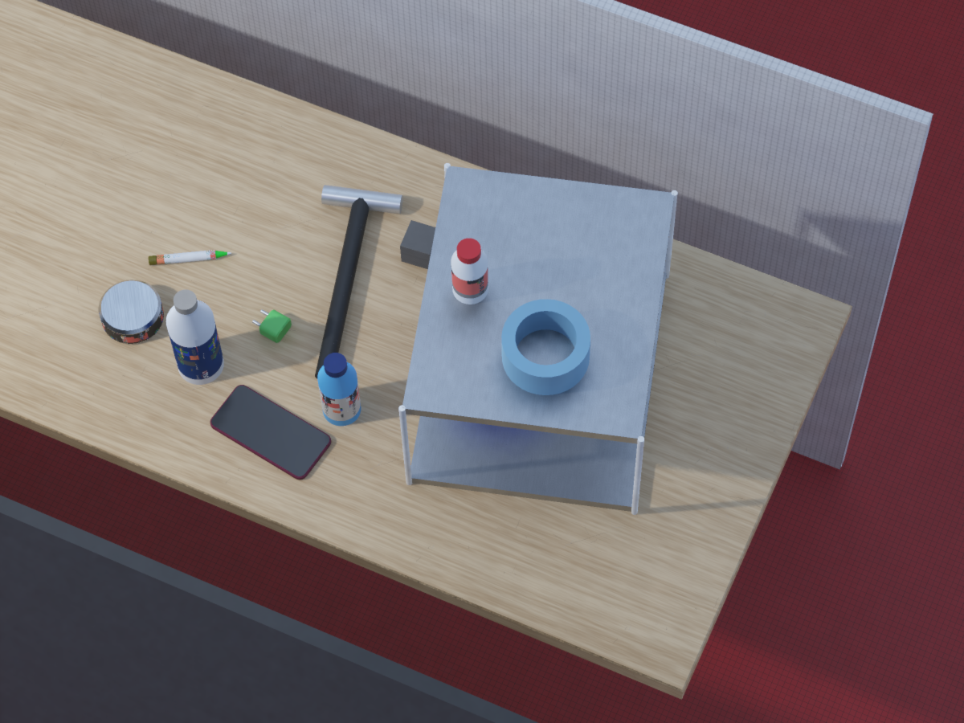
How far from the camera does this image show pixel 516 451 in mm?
3290

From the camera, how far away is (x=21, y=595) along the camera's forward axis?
323.8 cm

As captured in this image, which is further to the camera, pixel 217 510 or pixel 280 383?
pixel 217 510

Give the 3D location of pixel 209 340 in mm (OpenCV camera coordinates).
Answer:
(-357, -28, 3273)

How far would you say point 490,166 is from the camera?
155.15 inches

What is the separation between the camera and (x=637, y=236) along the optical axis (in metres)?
3.21

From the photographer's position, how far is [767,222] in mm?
3729

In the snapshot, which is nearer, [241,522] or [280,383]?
[280,383]

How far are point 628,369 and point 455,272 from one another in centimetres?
24.6

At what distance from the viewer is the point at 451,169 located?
326.0 cm

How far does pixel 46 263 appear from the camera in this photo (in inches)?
135.97

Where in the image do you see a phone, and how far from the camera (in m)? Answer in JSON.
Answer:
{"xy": [271, 431], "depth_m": 3.317}

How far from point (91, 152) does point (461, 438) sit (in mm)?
699

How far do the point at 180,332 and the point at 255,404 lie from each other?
6.26 inches

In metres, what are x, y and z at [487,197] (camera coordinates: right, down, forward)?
(0.007, -0.213, 3.239)

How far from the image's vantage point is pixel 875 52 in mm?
4700

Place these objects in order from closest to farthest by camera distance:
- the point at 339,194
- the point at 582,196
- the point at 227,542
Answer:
the point at 582,196
the point at 339,194
the point at 227,542

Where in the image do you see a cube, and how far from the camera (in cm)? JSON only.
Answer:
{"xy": [417, 244], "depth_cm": 340.7}

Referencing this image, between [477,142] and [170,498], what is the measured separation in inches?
34.41
